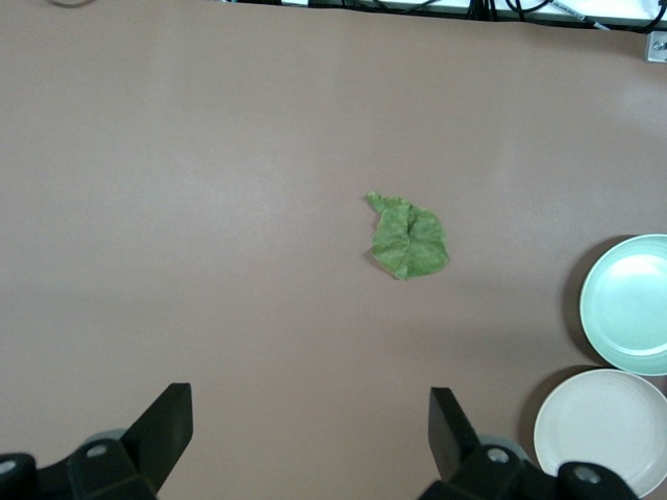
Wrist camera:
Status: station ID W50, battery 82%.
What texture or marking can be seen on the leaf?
It has pale veins running across a slightly crinkled surface.

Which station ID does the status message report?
Station W50

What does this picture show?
A green leaf lies on a plain beige-brown surface, with two round dishes at the right, black gripper parts at the bottom and some cables along the top.

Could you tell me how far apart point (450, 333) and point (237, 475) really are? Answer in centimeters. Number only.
39.0

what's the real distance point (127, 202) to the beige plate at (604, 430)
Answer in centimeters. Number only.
77.6

